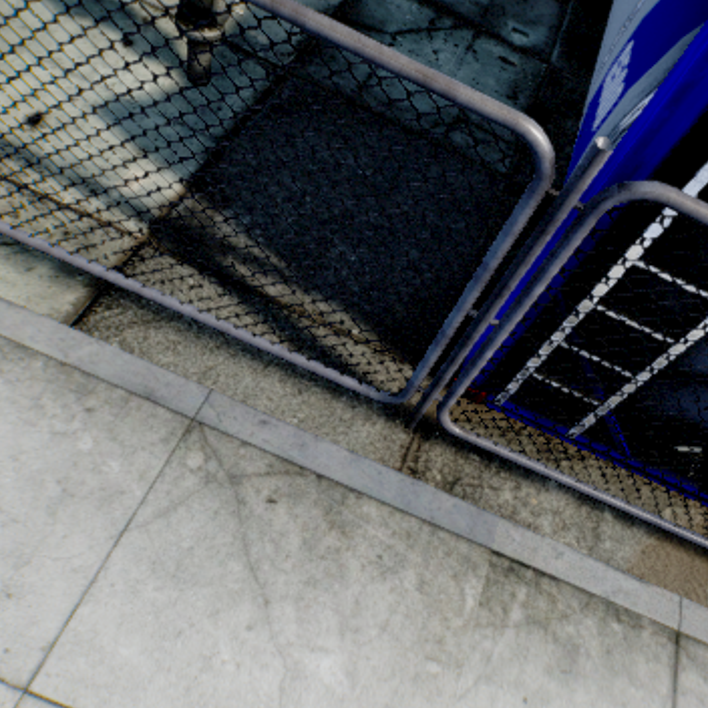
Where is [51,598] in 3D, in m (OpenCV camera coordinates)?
(-1.29, 1.06, 3.06)

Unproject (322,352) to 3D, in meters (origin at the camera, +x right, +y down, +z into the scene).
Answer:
(-0.16, -0.01, 3.94)

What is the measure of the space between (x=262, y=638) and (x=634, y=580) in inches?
82.5

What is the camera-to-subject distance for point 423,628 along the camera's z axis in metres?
3.28

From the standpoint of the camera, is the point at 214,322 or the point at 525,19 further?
the point at 525,19

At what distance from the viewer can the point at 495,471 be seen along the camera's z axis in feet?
12.4

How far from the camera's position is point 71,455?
11.1ft

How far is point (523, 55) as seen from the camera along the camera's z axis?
19.9ft

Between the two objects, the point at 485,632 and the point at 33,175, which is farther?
the point at 33,175

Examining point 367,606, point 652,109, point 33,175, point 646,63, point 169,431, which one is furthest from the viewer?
point 33,175

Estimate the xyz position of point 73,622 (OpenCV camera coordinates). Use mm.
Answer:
(-1189, 1155, 3027)

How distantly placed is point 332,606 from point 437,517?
0.73 metres

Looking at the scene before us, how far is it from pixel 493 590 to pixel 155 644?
1663 millimetres

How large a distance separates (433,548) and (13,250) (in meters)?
2.87

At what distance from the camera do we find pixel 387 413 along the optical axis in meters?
3.83

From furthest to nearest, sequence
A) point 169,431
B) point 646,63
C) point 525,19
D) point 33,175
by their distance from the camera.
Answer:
point 525,19, point 33,175, point 169,431, point 646,63

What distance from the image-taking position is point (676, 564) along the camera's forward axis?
372 centimetres

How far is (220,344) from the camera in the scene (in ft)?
12.6

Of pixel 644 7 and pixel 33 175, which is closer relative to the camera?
pixel 644 7

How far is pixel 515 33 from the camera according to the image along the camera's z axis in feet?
20.5

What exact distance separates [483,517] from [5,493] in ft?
7.83

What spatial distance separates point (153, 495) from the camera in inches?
132

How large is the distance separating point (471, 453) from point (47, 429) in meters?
2.25
